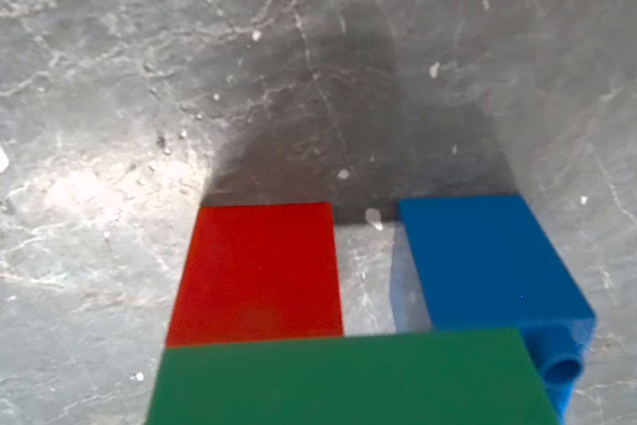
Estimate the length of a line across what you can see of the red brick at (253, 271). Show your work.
Actual size ≈ 3.2 cm
Endpoints: (181, 277), (337, 266)
Size in pixels = √((337 − 181)² + (277 − 266)²) = 156 px
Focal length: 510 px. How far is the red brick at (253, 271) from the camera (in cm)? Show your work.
Distance = focal length × actual size ÷ size in pixels = 510 × 3.2 ÷ 156 = 10.5 cm
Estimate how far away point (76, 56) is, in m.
0.098
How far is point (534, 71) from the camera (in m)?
0.108
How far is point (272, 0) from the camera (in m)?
0.096
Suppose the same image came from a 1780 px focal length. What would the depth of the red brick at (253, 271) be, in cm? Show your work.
Distance = focal length × actual size ÷ size in pixels = 1780 × 3.2 ÷ 156 = 36.5 cm
